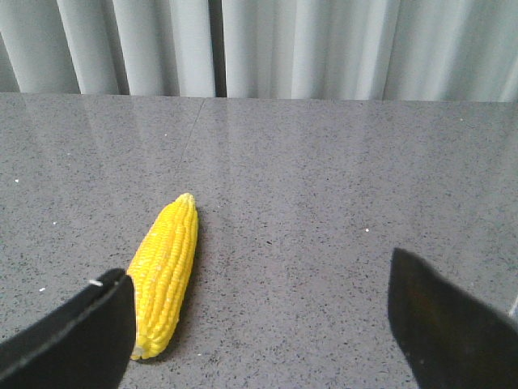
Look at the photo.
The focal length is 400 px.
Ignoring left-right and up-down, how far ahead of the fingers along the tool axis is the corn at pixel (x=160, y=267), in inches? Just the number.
7
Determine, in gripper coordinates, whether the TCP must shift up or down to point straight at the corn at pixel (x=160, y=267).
down
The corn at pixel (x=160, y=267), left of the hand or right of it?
left
